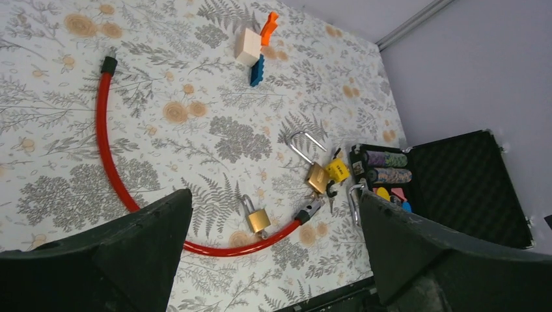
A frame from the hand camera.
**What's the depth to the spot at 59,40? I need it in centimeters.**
The camera is 38.9 centimeters from the spot at 59,40.

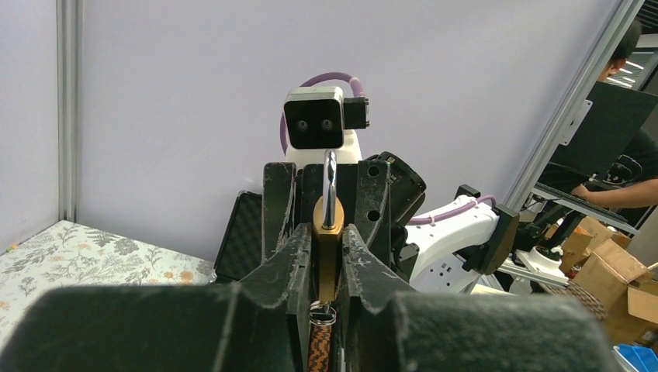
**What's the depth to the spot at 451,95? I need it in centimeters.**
The camera is 71.5 centimeters from the spot at 451,95.

